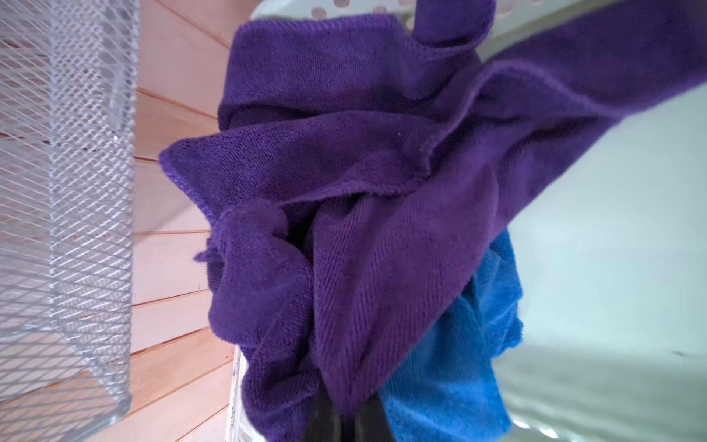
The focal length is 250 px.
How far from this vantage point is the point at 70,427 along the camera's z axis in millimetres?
118

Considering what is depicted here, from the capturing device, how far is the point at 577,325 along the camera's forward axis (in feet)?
0.438

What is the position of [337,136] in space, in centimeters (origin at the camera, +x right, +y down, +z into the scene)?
(-0.4, -4.1, 12.0)

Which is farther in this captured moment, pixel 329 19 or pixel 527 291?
pixel 527 291

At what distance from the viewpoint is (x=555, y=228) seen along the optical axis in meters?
0.136

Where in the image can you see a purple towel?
(382,161)

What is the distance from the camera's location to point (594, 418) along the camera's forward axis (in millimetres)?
132

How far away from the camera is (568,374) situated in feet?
0.447

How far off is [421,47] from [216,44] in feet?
0.830

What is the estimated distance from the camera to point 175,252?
0.881 feet

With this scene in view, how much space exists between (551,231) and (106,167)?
0.750 ft

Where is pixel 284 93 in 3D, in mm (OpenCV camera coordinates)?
(-33, -66, 130)

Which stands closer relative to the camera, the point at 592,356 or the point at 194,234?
the point at 592,356

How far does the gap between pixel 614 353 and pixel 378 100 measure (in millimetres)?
171

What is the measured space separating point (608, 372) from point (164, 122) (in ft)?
1.203

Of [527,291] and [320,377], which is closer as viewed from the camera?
[320,377]

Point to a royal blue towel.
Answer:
[450, 362]

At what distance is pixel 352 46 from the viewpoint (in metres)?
0.122

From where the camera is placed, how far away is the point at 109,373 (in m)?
0.127
